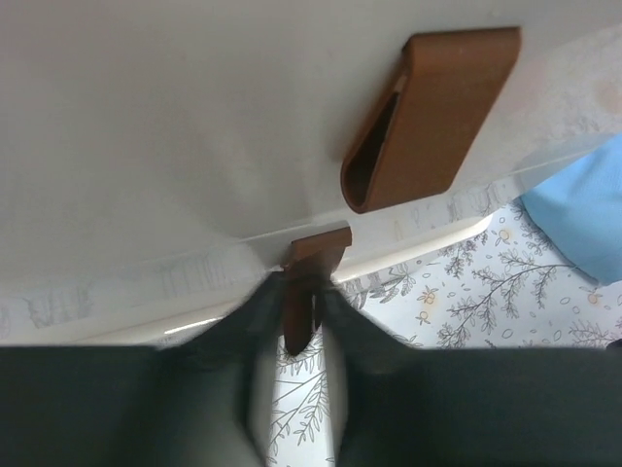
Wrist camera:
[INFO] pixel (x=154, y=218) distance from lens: 7.8 cm.
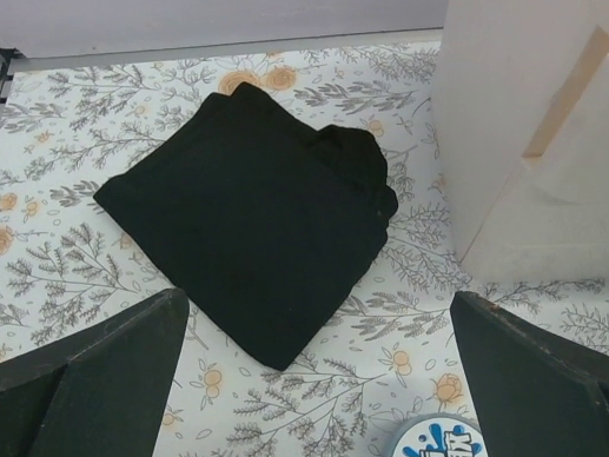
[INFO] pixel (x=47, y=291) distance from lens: 38.4 cm.
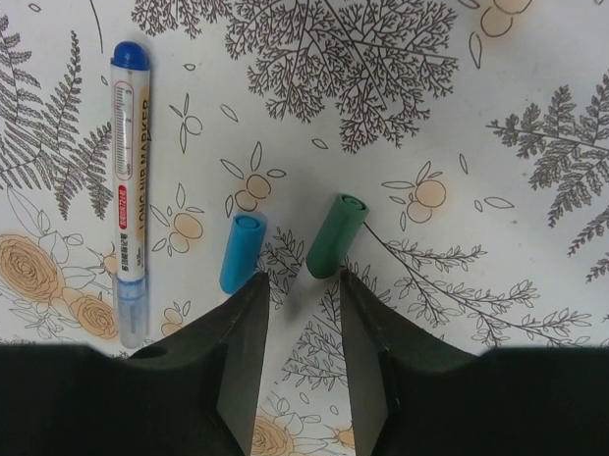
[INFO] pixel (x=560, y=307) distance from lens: 13.7 cm.
